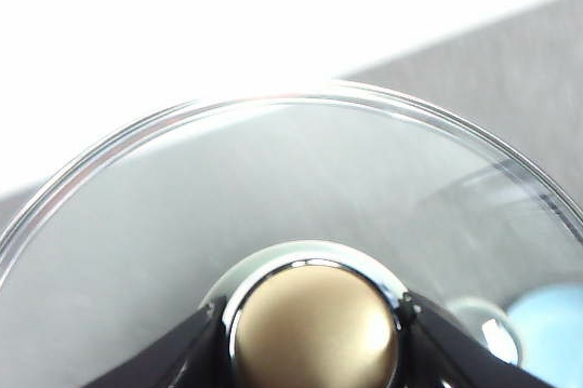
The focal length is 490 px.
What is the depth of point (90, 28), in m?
0.533
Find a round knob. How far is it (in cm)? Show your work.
Pixel: (316, 334)
Endpoints: (235, 348), (397, 348)
Size in the image = 397 - 235 = 162 px
Physical size: about 3.5 cm
Depth = focal length * physical size / size in the image = 490 * 3.5 / 162 = 10.6 cm
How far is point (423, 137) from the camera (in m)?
0.677
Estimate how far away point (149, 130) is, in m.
0.211
